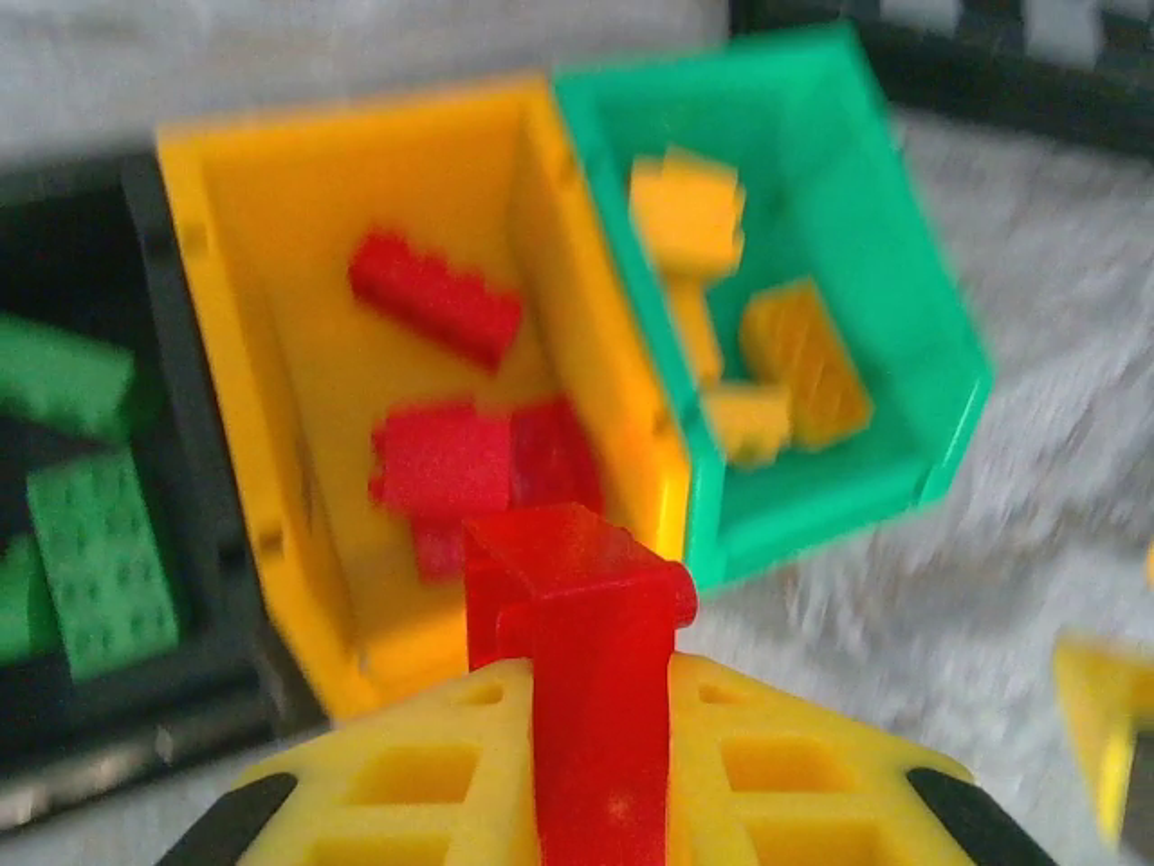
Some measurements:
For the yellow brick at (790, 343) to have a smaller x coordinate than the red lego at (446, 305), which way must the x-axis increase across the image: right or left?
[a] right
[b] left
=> [b] left
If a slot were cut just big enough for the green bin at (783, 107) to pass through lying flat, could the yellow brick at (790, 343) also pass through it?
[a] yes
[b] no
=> [a] yes
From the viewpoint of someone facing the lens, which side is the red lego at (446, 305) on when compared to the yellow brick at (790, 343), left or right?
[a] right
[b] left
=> [a] right
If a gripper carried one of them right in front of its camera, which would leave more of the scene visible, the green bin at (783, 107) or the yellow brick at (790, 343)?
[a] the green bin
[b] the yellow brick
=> [b] the yellow brick
